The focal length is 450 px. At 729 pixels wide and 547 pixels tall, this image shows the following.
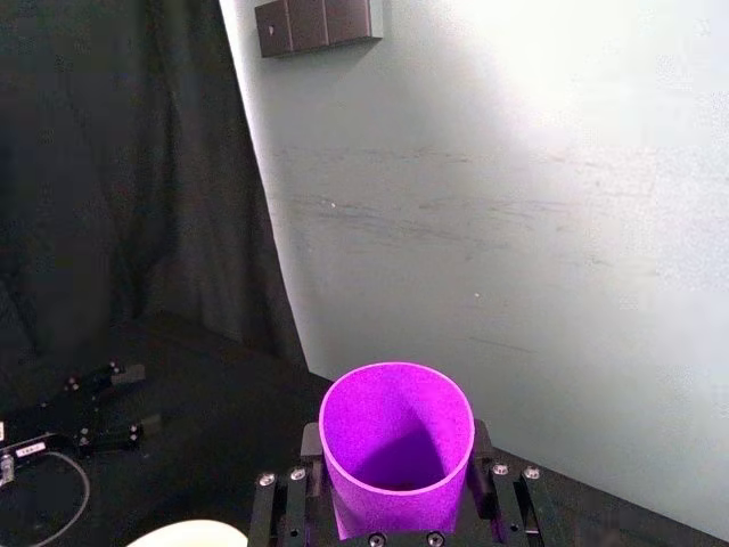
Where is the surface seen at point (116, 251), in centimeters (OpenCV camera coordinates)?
(-48.2, -4.5, 87.1)

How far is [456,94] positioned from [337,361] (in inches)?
26.70

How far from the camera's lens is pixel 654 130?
0.56 meters

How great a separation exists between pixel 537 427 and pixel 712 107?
0.57m

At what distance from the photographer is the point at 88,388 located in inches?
18.49

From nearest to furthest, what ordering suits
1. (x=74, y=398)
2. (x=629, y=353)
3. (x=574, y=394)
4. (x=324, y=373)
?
(x=74, y=398) → (x=629, y=353) → (x=574, y=394) → (x=324, y=373)

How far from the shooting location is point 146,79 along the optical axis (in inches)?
33.09

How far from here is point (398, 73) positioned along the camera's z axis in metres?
0.74

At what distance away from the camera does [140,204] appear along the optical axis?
0.88 meters

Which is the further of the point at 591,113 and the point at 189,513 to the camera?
the point at 591,113

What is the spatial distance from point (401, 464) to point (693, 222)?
22.83 inches

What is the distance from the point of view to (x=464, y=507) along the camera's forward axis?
0.45 meters

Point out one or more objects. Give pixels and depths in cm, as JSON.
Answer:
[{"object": "dark curtain", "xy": [127, 171], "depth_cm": 84.8}, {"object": "cup", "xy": [376, 501], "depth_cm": 13.0}]

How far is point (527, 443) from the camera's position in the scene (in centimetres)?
84.5

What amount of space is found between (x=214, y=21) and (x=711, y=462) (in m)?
1.12

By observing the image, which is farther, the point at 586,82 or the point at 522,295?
the point at 522,295

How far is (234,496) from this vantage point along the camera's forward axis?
0.49 m

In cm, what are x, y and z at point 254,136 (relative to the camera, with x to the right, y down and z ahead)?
(-24.4, -30.9, 100.0)
